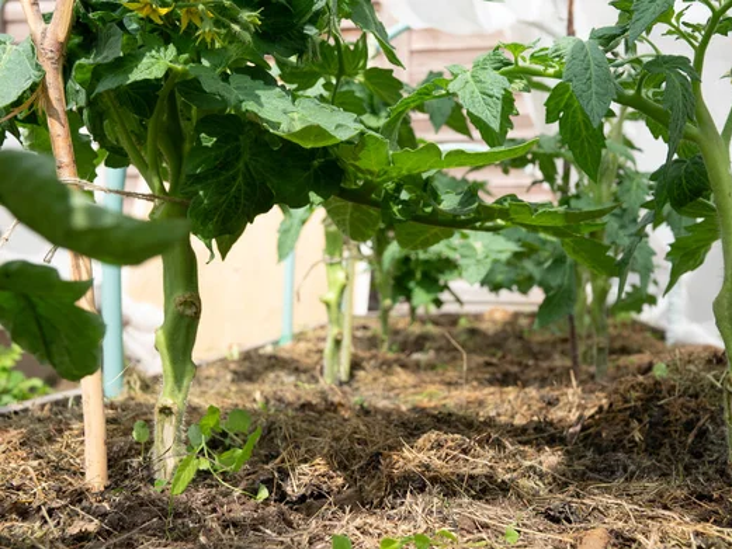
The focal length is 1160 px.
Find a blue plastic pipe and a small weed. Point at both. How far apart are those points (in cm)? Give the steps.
Blue plastic pipe: pixel (111, 301), depth ≈ 90.5 cm
Small weed: pixel (218, 450), depth ≈ 71.8 cm
Gap in the image plane ≈ 14.6 cm
Depth gap = 90.5 − 71.8 = 18.7 cm
Straight-line distance = √(gap in the image plane² + depth gap²) = √(14.6² + 18.7²) = 23.7 cm
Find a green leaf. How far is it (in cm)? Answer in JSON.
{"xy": [448, 159], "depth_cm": 62.4}
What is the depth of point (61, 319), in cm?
50.5
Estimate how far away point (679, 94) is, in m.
0.59
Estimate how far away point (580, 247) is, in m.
0.73
